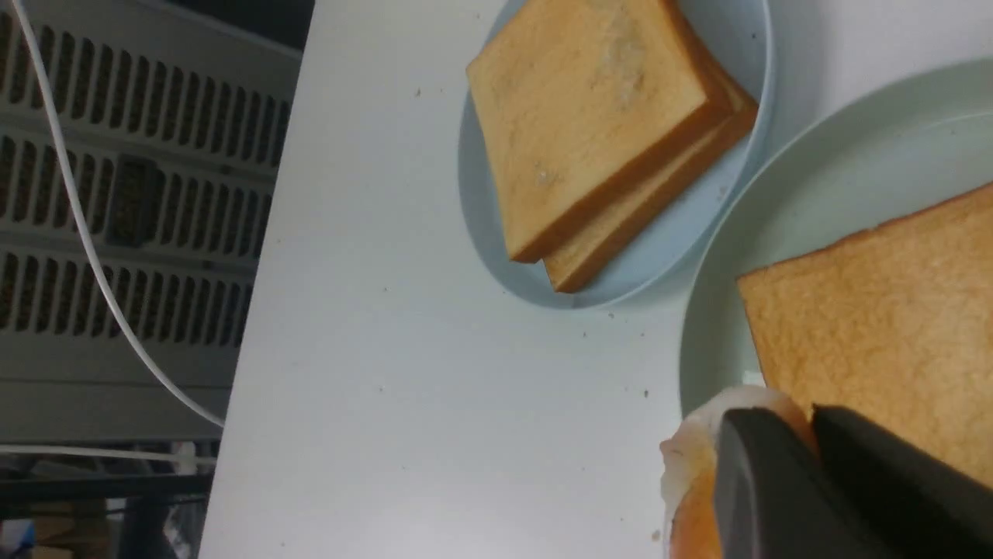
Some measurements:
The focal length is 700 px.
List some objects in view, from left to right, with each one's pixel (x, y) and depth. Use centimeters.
- gray plastic crate: [174, 122]; 80.4 cm
- toasted bread slice: [570, 267]; 32.4 cm
- toasted bread slice: [576, 102]; 31.4 cm
- light blue plate: [738, 33]; 29.1 cm
- toasted bread slice: [890, 323]; 21.8 cm
- light blue plate: [911, 145]; 23.6 cm

